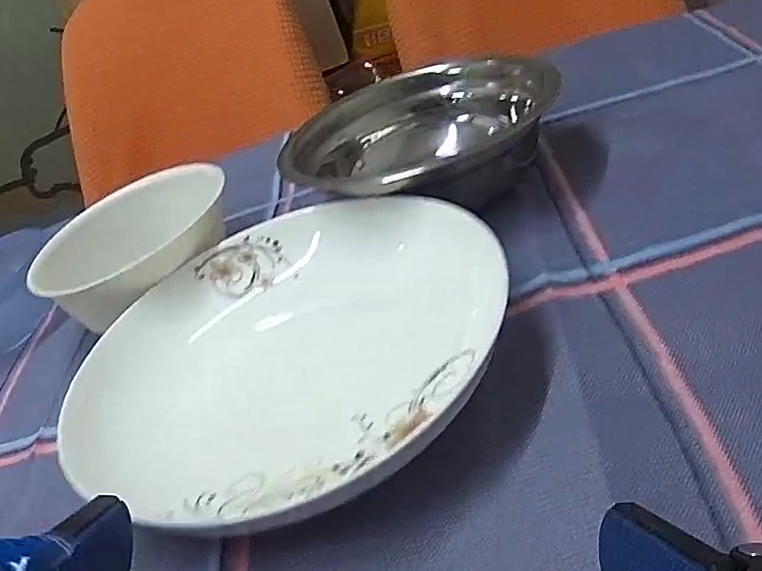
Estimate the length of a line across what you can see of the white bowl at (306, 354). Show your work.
Actual size ≈ 16.5 cm
Edge pixels: (83, 494), (497, 241)
Apparent size = √((497 - 83)² + (494 - 241)²) = 485 px
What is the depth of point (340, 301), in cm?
30.8
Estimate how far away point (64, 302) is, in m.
0.327
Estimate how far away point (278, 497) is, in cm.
22.7
